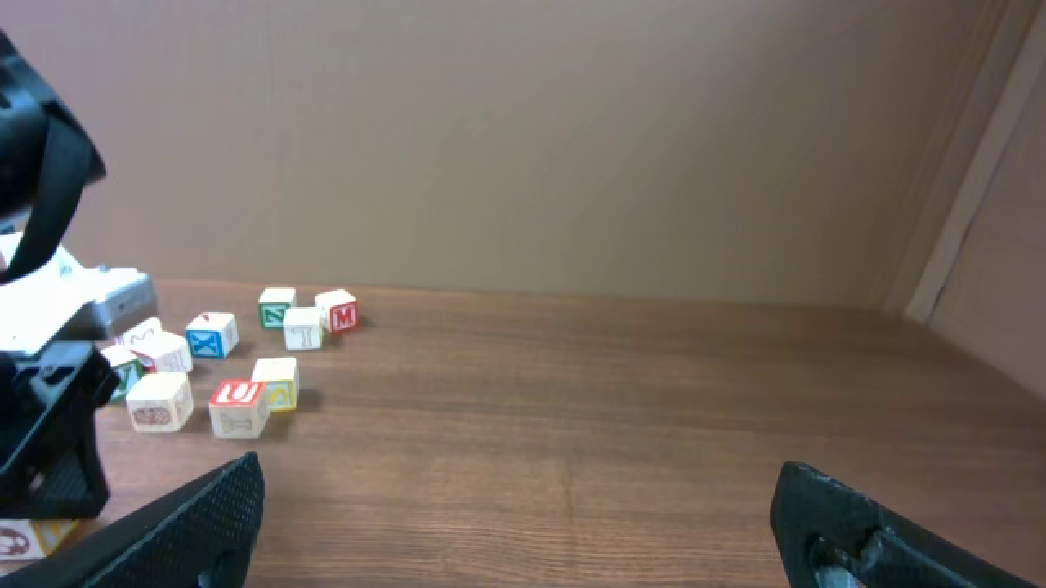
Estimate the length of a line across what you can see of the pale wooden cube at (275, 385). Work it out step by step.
Actual size ≈ 4.1 cm
Edge pixels: (275, 358), (275, 410)
Size in the image = 410 − 358 = 52 px
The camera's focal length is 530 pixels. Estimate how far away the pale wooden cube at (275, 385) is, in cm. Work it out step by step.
Depth = focal length × actual size / size in the image = 530 × 4.1 / 52 = 41.8 cm
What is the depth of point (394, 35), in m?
0.528
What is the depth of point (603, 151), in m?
0.587
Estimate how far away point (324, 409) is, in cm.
41.8
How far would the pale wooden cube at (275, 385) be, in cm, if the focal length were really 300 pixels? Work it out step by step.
Depth = focal length × actual size / size in the image = 300 × 4.1 / 52 = 23.7 cm
